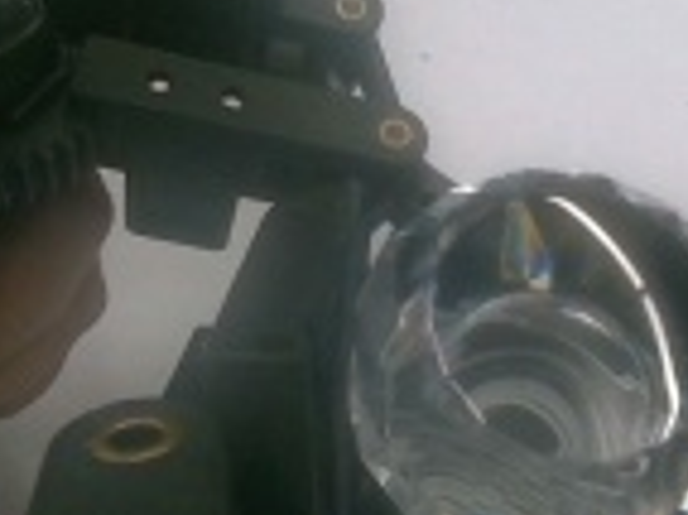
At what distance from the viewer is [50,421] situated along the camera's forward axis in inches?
10.67

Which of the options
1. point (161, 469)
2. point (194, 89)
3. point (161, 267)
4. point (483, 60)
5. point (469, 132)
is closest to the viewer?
point (161, 469)

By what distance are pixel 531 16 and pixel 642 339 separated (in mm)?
317

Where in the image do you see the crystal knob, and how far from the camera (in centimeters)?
[555,382], 8.7 centimeters

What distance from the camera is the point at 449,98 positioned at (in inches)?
13.89

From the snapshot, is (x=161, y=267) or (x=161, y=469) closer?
(x=161, y=469)

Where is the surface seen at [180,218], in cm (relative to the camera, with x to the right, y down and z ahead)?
(-2.5, -0.6, 16.6)

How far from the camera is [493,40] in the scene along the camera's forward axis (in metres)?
0.38

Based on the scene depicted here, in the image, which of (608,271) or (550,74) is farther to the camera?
(550,74)

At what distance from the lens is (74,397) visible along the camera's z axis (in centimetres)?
27.6

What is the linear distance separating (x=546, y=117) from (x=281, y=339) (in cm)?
27.7

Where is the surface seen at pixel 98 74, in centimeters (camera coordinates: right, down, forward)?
(-3.1, -2.4, 14.0)

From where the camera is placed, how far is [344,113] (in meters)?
0.15

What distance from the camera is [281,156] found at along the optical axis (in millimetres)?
147

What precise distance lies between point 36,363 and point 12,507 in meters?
0.09

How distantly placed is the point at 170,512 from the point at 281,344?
0.02 metres

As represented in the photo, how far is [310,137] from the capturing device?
144 millimetres

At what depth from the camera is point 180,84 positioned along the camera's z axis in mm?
142
